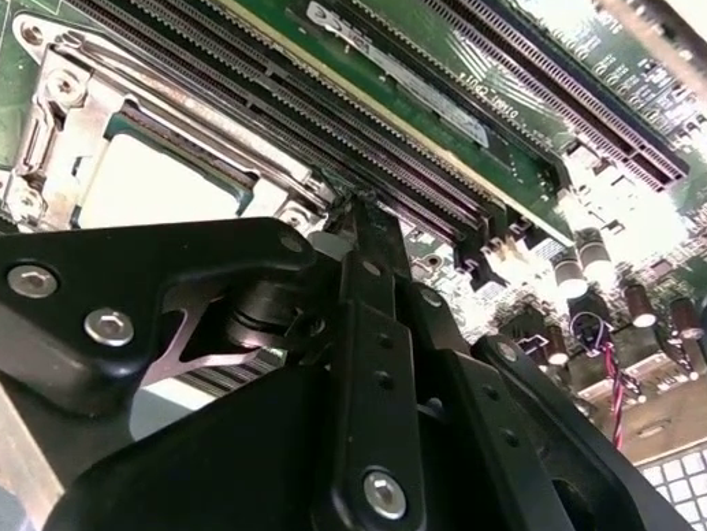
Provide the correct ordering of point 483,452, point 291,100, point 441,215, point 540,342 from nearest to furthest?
point 483,452 < point 291,100 < point 441,215 < point 540,342

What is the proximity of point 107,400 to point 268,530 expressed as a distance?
2.8cm

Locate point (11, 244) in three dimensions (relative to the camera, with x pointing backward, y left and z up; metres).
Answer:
(-0.077, 0.051, 0.003)

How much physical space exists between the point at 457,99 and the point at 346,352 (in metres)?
0.070

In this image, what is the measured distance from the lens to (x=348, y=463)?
0.066 metres

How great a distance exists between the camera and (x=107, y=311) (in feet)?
0.249

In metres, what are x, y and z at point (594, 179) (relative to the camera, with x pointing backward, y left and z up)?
(-0.148, -0.064, 0.023)

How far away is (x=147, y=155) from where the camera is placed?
0.471 ft

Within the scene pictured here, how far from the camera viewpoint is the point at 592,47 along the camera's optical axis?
0.406 ft

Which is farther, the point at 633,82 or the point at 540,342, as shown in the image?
the point at 540,342

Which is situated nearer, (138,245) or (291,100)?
(138,245)

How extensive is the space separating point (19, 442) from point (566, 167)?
0.442 feet

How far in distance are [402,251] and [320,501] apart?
0.290 ft

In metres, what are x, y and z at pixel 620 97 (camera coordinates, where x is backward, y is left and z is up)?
(-0.131, -0.063, 0.040)

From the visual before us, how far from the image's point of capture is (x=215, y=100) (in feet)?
0.450

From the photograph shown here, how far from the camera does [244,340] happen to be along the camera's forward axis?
0.116 meters

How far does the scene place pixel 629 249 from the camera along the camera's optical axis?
16.3cm

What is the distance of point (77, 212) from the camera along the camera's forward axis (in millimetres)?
163

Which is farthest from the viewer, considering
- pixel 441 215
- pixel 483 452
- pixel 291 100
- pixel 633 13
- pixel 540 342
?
pixel 540 342

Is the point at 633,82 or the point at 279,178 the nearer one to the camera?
the point at 633,82

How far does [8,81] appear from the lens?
5.52 inches

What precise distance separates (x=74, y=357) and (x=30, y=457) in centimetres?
1.4

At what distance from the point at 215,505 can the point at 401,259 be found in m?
0.089
